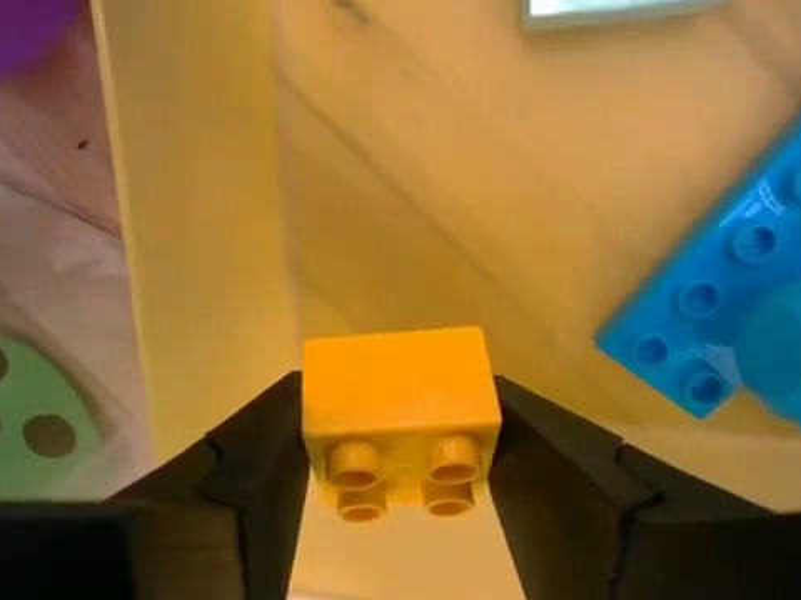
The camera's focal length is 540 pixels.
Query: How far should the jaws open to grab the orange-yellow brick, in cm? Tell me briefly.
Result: Measured across, the orange-yellow brick comes to 3.0 centimeters.
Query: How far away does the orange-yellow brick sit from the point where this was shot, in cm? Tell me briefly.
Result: The estimated depth of the orange-yellow brick from the camera is 8.6 centimeters.
